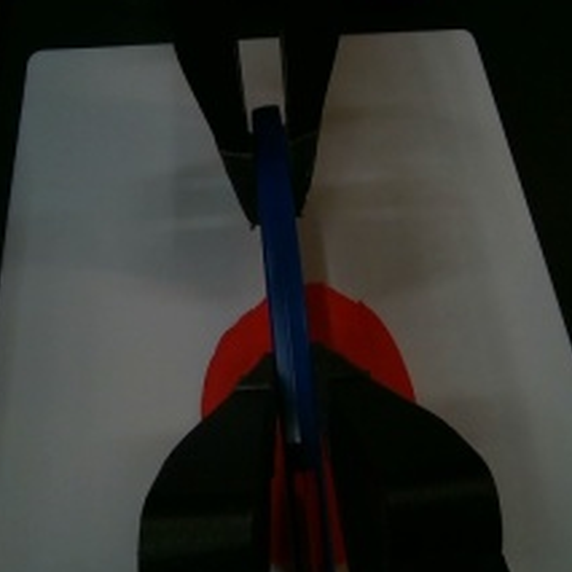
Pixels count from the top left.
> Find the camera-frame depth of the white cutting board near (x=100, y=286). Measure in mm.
199 millimeters
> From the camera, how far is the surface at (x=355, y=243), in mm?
217 millimeters
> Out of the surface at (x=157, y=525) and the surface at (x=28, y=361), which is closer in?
the surface at (x=157, y=525)
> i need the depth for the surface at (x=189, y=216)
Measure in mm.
213 millimeters
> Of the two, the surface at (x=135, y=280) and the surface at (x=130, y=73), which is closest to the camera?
the surface at (x=135, y=280)
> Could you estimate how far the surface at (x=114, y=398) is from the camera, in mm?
183 millimeters
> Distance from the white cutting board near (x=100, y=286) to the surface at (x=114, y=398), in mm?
42 millimeters
